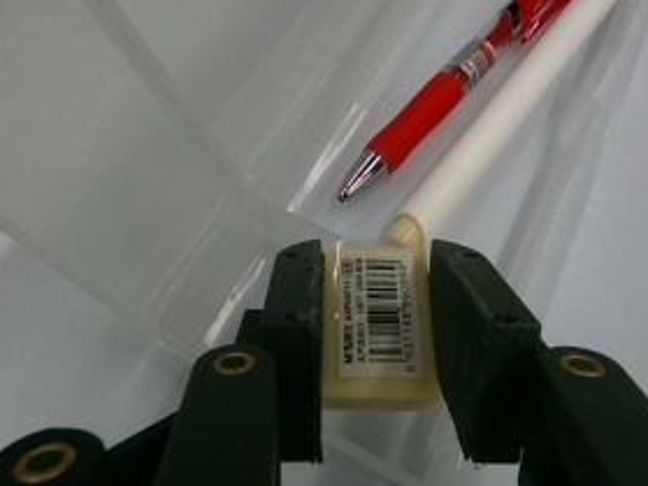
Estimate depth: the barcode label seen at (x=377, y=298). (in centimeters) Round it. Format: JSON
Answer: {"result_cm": 9}
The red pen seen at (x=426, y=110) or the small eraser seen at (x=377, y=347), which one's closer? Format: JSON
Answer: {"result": "small eraser"}
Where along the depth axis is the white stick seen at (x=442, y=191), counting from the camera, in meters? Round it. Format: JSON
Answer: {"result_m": 0.14}
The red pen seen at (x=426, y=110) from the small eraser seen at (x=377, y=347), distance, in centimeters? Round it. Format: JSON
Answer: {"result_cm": 9}
